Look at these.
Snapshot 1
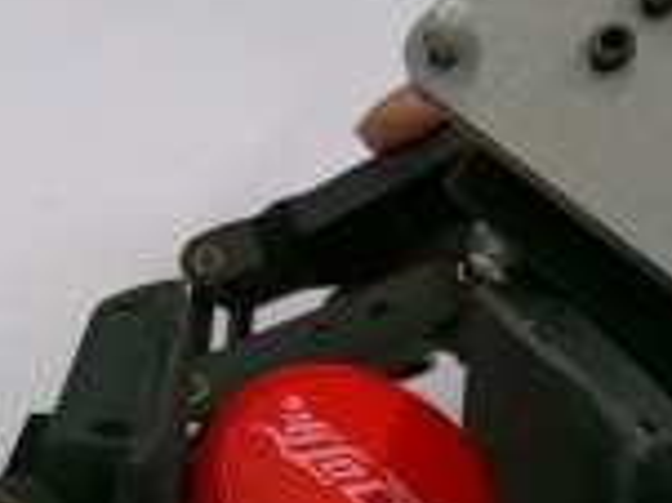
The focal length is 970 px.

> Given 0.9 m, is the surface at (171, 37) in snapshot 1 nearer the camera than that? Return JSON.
{"result": true}
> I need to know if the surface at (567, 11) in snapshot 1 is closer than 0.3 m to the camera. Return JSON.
{"result": true}
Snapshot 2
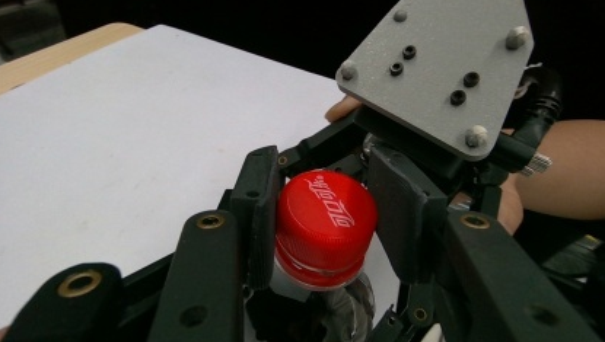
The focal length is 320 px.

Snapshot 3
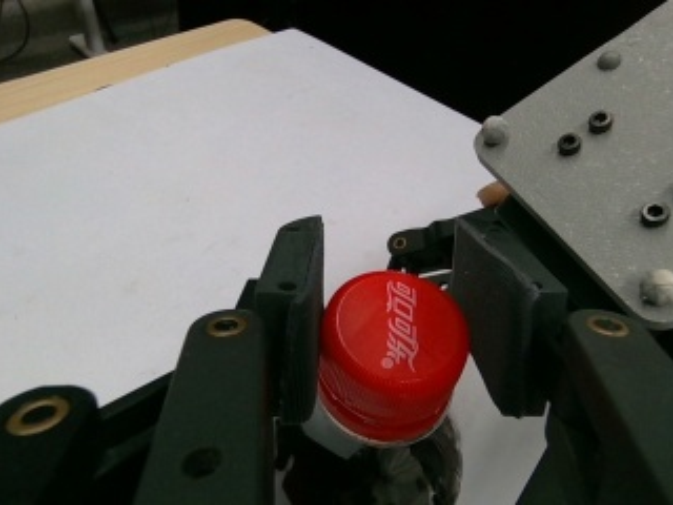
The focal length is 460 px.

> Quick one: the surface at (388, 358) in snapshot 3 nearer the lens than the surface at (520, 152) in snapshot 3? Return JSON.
{"result": true}
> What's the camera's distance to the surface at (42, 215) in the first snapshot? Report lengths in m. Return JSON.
{"result_m": 0.350}
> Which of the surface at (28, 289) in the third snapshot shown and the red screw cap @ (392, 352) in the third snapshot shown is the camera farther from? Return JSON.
{"result": "surface at (28, 289) in the third snapshot shown"}
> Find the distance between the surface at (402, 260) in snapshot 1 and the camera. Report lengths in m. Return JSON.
{"result_m": 0.181}
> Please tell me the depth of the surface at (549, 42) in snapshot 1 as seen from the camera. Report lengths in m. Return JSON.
{"result_m": 0.121}
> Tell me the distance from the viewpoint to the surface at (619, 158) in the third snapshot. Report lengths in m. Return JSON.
{"result_m": 0.110}
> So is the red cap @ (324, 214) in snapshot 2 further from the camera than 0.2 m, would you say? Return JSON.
{"result": false}
